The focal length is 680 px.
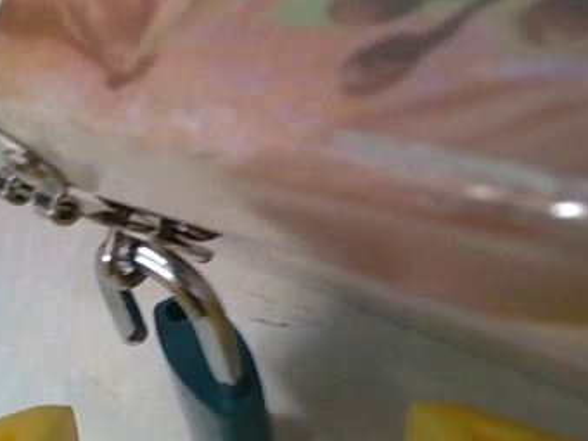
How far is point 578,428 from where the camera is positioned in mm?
101

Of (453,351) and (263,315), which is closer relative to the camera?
(453,351)

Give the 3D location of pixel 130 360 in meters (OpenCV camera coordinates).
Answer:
(-0.038, 0.032, 0.155)

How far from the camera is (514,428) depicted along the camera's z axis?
84mm

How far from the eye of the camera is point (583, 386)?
101mm

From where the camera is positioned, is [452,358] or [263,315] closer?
[452,358]

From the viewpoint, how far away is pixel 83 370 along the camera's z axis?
0.534 ft

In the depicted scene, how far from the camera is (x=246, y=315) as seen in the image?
141 mm

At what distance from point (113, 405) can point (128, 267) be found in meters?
0.076

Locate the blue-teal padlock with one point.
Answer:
(225, 407)

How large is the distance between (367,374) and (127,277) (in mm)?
51

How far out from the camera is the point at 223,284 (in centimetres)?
14.8

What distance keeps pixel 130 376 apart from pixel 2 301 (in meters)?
0.065

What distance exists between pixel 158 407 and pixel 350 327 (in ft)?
0.156

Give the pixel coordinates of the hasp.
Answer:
[144, 218]

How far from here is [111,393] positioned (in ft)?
0.509

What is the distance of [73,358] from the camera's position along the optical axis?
0.547 feet

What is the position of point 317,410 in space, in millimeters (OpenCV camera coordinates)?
(4, 34, 124)
